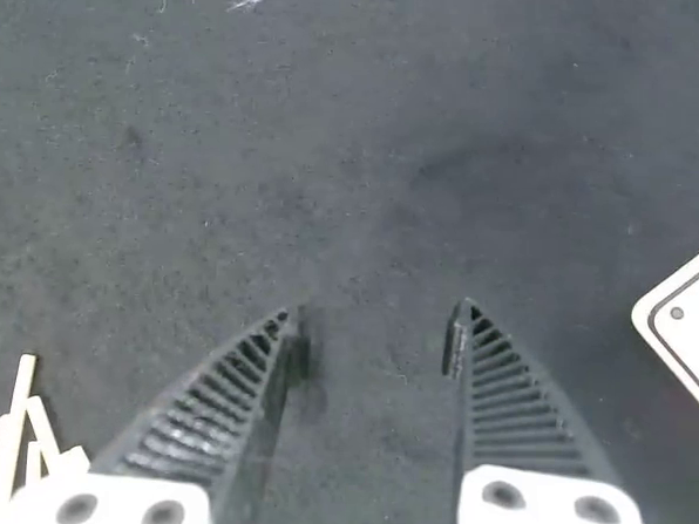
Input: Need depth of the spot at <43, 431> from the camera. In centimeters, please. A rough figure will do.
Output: ~22cm
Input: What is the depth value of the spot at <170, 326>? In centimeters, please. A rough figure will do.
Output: ~22cm
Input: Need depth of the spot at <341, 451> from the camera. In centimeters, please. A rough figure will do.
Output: ~21cm
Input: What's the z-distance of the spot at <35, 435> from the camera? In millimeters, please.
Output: ~224mm
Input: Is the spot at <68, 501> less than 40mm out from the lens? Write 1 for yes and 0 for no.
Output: 0
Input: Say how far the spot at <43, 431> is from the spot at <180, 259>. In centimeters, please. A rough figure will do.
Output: ~9cm
